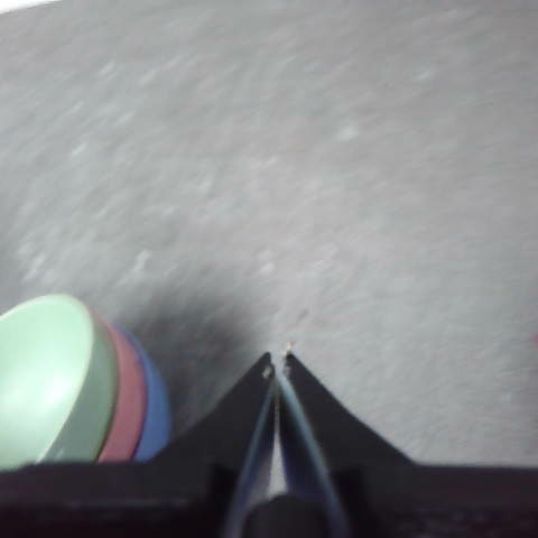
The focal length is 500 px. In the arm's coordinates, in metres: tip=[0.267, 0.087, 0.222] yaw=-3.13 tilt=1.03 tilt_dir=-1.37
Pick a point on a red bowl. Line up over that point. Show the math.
Red bowl: pixel (130, 404)
Where the gripper would land: (379, 514)
Error right in the image ≈ -0.114 m
Error up in the image ≈ 0.040 m
Image right, in the arm's axes = (cos(yaw), sin(yaw)) = (cos(-3.13), sin(-3.13)) = (-1.000, -0.012)
Image up, in the arm's axes = (-sin(yaw), cos(yaw)) = (0.012, -1.000)
Move = error right · image right + error up · image up = -0.114 · (-1.000, -0.012) + 0.040 · (0.012, -1.000) = (0.114, -0.039) m
New position = tip + move = (0.267, 0.087) + (0.114, -0.039) = (0.381, 0.048) m
Distance to move = √(0.114² + (-0.039)²) = 0.120 m
Lined up to begin with (within 0.02 m)? 0.120 ≥ 0.02, so no
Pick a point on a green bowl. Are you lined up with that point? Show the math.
Green bowl: pixel (26, 392)
Where the gripper would land: (379, 514)
Error right in the image ≈ -0.216 m
Error up in the image ≈ 0.071 m
Image right, in the arm's axes = (cos(yaw), sin(yaw)) = (cos(-3.13), sin(-3.13)) = (-1.000, -0.012)
Image up, in the arm's axes = (-sin(yaw), cos(yaw)) = (0.012, -1.000)
Move = error right · image right + error up · image up = -0.216 · (-1.000, -0.012) + 0.071 · (0.012, -1.000) = (0.217, -0.068) m
New position = tip + move = (0.267, 0.087) + (0.217, -0.068) = (0.484, 0.019) m
Distance to move = √(0.217² + (-0.068)²) = 0.227 m
Lined up (within 0.02 m)? 0.227 ≥ 0.02, so no
